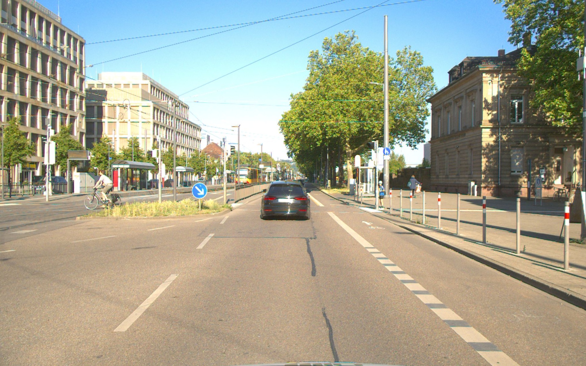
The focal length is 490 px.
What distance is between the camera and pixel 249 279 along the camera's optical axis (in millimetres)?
7747

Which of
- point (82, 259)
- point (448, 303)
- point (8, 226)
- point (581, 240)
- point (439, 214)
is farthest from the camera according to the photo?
point (439, 214)

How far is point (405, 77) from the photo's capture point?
58.5m

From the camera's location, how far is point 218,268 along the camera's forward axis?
28.5 ft

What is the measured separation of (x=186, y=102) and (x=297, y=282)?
31091 millimetres

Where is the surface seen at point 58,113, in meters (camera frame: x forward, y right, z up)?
(74.26, -36.13, 9.58)

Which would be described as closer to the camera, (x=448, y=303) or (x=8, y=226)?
(x=448, y=303)

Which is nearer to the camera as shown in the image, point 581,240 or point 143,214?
point 581,240

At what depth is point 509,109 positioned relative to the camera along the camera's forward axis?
128ft

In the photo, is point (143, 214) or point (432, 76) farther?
point (432, 76)

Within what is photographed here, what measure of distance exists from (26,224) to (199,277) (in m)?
11.4

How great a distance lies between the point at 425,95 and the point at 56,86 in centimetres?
5374

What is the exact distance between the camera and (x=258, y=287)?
7129 mm

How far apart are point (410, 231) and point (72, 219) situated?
39.9 ft

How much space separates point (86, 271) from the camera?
8.18 meters

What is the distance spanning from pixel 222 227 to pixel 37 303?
31.0ft

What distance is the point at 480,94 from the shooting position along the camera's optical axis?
39.8m

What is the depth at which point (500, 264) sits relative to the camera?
9.04 m

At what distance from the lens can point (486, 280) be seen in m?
7.93

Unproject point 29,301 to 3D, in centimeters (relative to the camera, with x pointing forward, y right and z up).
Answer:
(619, -337, -145)

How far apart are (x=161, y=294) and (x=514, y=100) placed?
43.4 meters

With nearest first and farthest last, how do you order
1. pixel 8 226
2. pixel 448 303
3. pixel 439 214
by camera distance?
pixel 448 303 → pixel 8 226 → pixel 439 214

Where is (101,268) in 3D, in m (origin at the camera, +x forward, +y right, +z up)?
(8.49, -3.39, -1.46)
